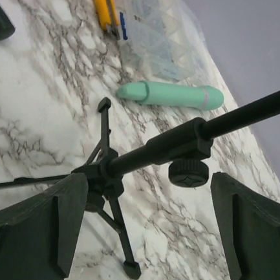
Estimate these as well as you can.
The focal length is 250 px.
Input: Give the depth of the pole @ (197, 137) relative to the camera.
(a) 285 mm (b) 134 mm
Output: (b) 134 mm
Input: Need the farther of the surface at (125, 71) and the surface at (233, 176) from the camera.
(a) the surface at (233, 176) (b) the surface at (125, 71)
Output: (a) the surface at (233, 176)
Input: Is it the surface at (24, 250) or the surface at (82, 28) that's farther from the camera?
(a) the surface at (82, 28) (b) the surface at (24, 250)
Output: (a) the surface at (82, 28)
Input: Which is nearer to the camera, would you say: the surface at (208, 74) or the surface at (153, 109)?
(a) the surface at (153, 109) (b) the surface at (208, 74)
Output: (a) the surface at (153, 109)
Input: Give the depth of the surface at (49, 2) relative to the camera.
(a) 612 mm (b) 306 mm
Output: (b) 306 mm
